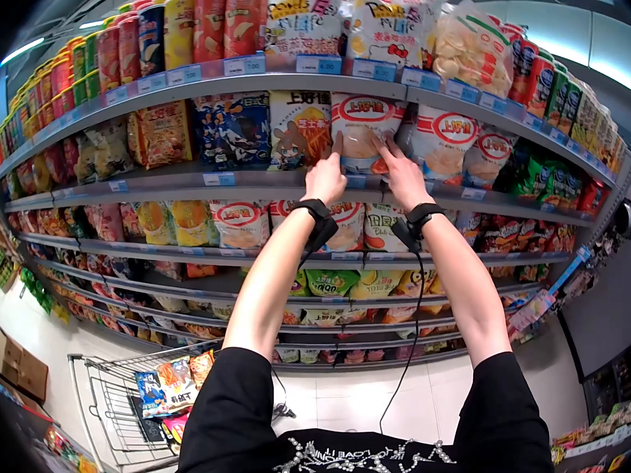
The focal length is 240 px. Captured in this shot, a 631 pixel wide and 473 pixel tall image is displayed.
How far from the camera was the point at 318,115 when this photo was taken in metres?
0.497

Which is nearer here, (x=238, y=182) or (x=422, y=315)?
(x=238, y=182)

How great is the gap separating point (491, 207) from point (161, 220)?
102.3 cm

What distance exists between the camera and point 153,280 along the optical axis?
882mm

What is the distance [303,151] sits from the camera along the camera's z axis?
526mm

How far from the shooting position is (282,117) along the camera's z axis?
0.500m

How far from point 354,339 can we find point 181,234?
982 millimetres

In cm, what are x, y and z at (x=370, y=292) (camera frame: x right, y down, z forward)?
(18.6, 19.2, 79.6)

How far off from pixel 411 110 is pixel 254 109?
1.220 feet

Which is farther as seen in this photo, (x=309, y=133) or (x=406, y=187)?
(x=309, y=133)

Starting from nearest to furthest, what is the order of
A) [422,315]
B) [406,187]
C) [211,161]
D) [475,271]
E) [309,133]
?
1. [475,271]
2. [406,187]
3. [309,133]
4. [211,161]
5. [422,315]

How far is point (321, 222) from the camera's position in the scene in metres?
0.412

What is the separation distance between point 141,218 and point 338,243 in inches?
23.08

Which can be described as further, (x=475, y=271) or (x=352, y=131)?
(x=352, y=131)

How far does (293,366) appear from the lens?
1322 mm

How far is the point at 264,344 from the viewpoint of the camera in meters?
0.254

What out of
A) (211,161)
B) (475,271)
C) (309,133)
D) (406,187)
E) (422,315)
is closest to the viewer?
(475,271)

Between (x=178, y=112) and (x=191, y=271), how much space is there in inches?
23.31

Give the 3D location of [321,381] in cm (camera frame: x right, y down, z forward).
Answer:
(2.3, 92.8, 134.6)

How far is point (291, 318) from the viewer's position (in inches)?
38.98

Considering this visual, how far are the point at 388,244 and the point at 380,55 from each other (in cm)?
49.4

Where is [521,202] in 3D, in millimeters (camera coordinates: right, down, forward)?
(666, -110, 572)

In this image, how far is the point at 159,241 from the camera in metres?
0.649
